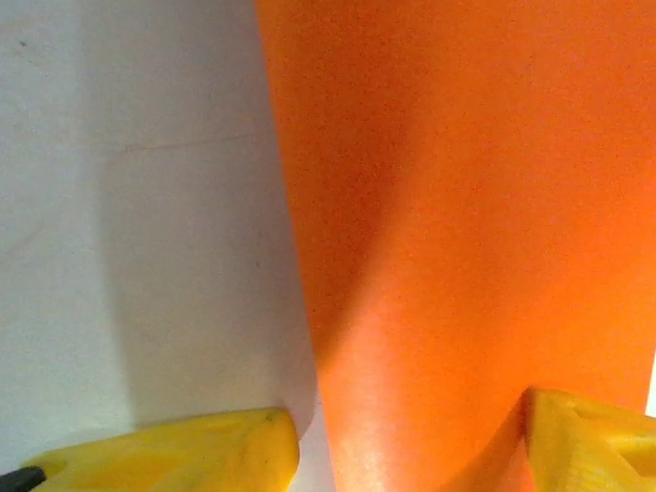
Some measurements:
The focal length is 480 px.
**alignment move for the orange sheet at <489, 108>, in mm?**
15 mm right, 58 mm up

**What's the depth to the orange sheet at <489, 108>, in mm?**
76 mm

